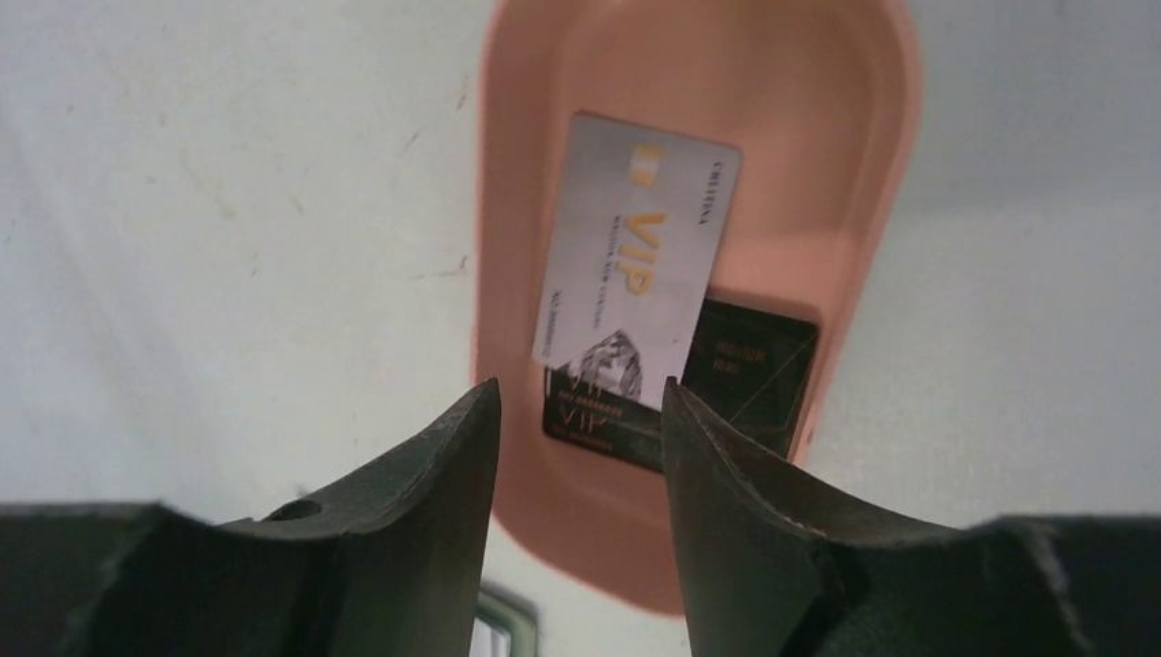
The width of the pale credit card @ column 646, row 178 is 5.4 centimeters.
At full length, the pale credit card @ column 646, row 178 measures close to 8.5 centimeters.
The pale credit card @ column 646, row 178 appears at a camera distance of 17.7 centimeters.
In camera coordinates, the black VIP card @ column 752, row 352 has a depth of 17.9 centimeters.
